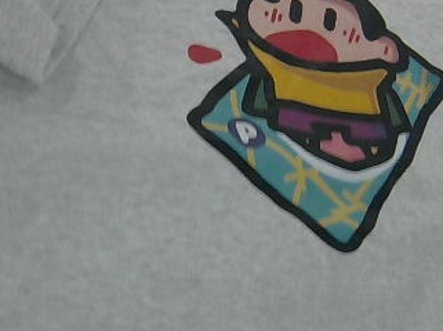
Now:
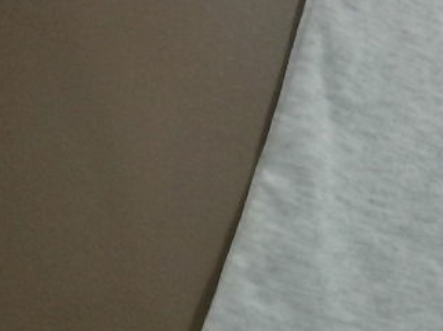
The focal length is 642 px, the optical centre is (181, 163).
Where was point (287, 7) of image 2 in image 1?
out of view
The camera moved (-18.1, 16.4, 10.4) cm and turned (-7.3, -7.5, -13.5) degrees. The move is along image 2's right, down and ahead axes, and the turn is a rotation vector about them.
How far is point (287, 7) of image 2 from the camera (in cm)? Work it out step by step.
Same point in image 1: out of view, so can't triangulate
Depth ~ 18.0 cm
